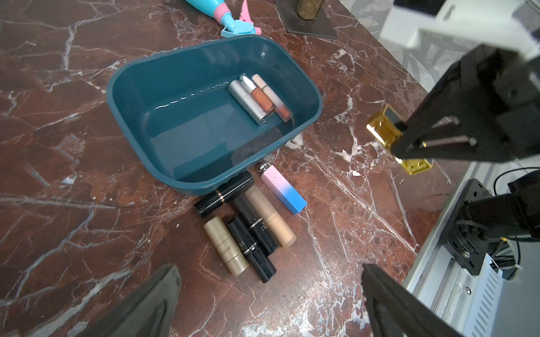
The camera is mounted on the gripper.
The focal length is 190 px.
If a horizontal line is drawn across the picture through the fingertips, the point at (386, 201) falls above it.
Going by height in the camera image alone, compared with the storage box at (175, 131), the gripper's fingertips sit lower.
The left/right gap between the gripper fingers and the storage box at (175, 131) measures 12.9 cm to the left.
